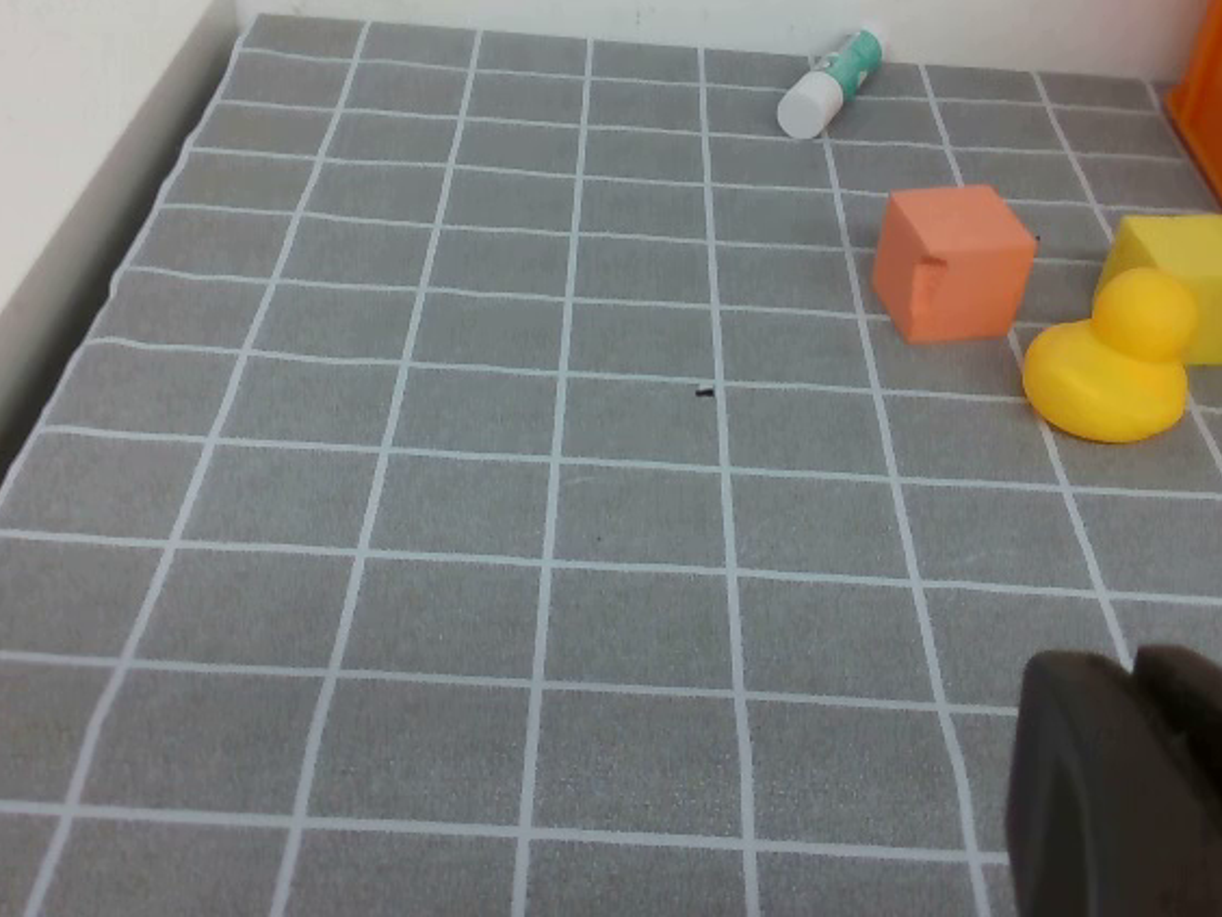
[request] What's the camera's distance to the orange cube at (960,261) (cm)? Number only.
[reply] 46
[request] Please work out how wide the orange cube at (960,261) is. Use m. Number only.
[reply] 0.06
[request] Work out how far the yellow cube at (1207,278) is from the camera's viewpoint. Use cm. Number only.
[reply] 44
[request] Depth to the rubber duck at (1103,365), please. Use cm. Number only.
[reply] 42
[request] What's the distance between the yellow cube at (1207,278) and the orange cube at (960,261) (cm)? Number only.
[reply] 8
